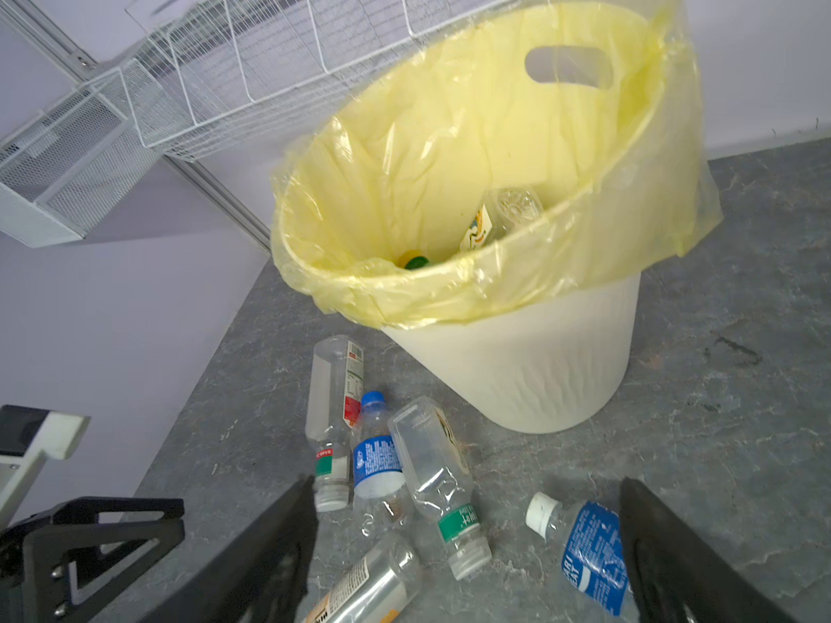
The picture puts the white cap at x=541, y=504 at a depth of 13 inches.
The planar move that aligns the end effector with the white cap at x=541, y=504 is 3 inches to the right and 8 inches down.
